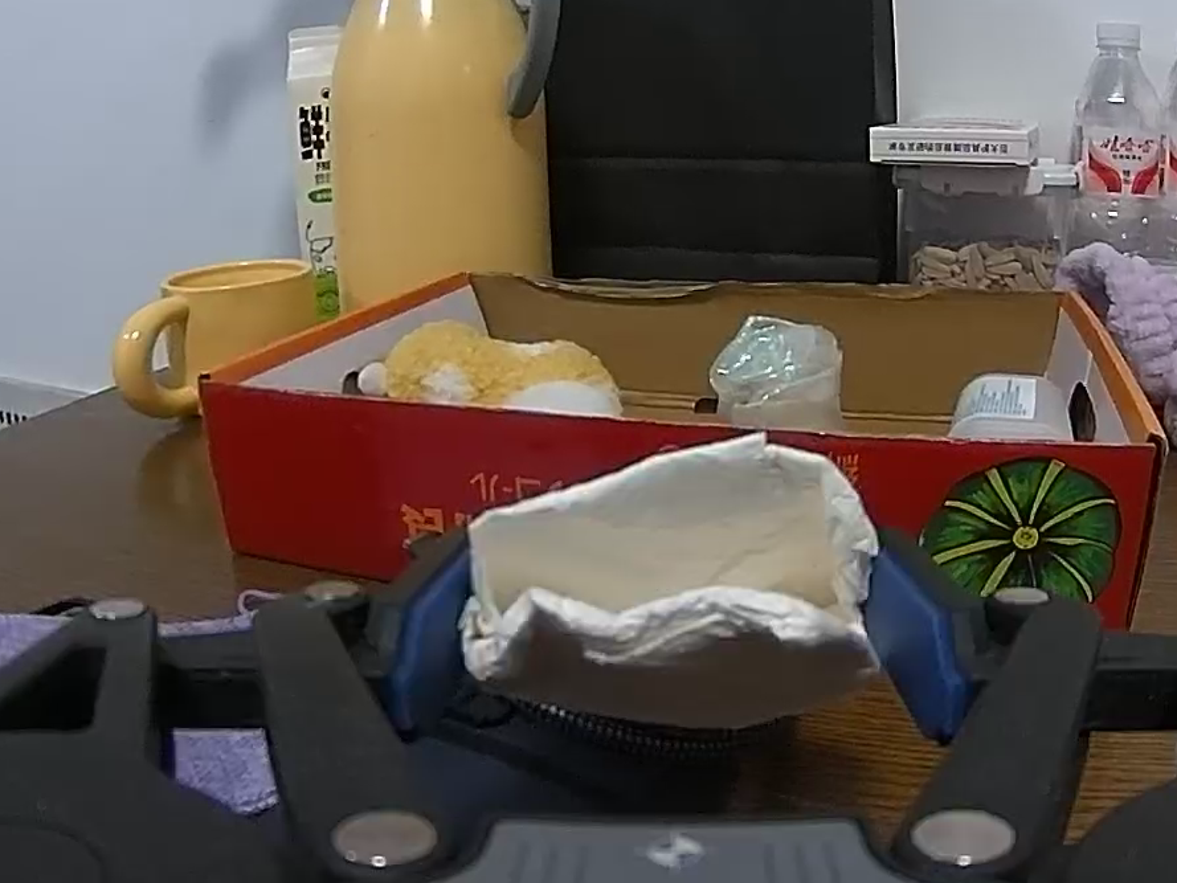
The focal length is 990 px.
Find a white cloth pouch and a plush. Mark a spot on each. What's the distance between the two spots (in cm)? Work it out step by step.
White cloth pouch: at (753, 624), depth ≈ 11.4 cm
Plush: at (445, 362), depth ≈ 40.1 cm
Offset across the image ≈ 10.7 cm
Depth offset = 40.1 − 11.4 = 28.7 cm
Distance = √(offset across the image² + depth offset²) = √(10.7² + 28.7²) = 30.6 cm
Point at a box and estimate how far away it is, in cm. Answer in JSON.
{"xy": [334, 481], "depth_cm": 32.5}
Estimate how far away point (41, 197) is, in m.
1.057
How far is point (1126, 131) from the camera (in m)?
0.623
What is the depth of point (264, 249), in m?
0.945
